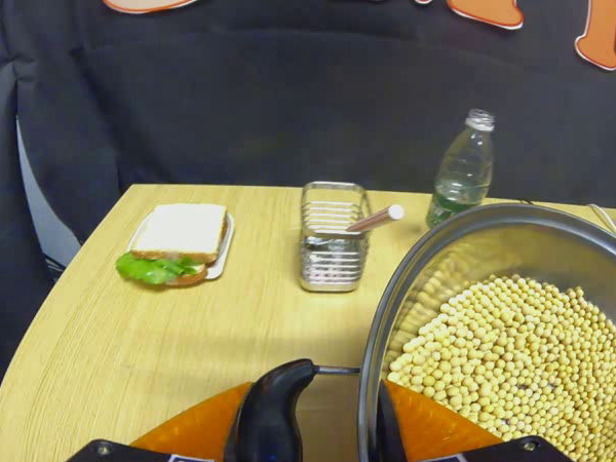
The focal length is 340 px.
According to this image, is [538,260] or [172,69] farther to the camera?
[172,69]

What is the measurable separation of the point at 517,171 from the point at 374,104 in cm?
32.9

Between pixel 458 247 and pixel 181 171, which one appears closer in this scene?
pixel 458 247

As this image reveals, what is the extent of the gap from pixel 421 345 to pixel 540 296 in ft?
0.361

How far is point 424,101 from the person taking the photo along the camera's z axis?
1.505 ft

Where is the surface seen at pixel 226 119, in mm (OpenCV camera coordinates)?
(-131, -202, 487)

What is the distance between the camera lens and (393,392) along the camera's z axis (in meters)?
0.112

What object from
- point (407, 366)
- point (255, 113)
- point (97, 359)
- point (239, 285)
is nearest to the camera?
point (407, 366)

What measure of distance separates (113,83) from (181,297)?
423mm

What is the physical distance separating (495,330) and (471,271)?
0.151 ft

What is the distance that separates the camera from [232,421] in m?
0.096

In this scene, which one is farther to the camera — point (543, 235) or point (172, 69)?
point (172, 69)

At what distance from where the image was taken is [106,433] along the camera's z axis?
17.0 cm

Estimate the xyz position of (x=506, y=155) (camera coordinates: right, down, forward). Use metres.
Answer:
(0.370, -0.158, 0.516)

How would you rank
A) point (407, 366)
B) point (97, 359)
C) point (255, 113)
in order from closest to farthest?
1. point (407, 366)
2. point (97, 359)
3. point (255, 113)

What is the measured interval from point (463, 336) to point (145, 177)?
1.965 feet

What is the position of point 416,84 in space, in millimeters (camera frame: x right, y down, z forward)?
(167, -255, 440)

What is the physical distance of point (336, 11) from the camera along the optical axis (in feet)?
1.172

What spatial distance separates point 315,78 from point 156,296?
0.394m

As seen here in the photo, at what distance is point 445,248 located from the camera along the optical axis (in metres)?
0.160

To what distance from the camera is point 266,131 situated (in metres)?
0.502

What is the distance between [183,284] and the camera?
1.011ft

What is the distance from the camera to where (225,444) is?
0.079 metres
